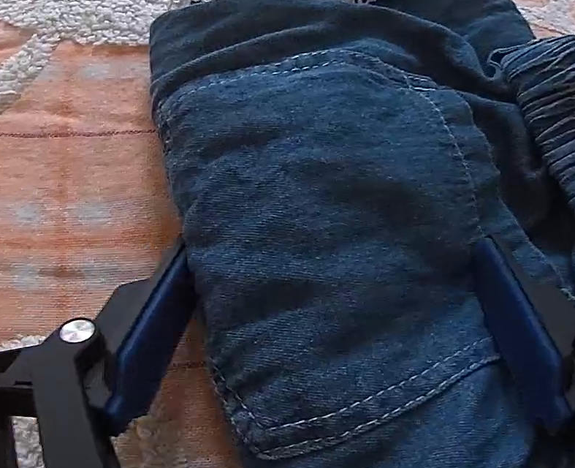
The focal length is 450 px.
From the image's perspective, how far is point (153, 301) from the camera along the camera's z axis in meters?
0.090

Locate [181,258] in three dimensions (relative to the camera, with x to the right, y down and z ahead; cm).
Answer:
(-2.5, 0.6, 10.6)

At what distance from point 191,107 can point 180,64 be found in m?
0.021

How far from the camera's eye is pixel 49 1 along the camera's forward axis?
153mm

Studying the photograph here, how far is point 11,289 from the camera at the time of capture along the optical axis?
111 mm

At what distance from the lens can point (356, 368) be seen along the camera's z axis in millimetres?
88

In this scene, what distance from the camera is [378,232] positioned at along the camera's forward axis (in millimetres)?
98

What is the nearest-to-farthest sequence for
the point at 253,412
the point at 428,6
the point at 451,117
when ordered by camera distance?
the point at 253,412 < the point at 451,117 < the point at 428,6

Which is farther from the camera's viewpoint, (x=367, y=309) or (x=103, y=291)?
(x=103, y=291)

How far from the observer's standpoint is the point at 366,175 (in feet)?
0.333

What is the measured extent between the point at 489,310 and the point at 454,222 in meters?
0.023

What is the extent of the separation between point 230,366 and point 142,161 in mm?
75

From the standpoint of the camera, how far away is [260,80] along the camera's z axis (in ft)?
0.372

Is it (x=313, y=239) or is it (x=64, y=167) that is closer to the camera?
(x=313, y=239)

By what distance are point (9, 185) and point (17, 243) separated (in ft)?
0.067

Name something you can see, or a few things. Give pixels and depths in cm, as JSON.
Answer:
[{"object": "pants", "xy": [337, 221], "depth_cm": 9.8}]

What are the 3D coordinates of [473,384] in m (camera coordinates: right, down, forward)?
(0.038, 0.034, 0.087)

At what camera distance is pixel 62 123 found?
0.136 meters
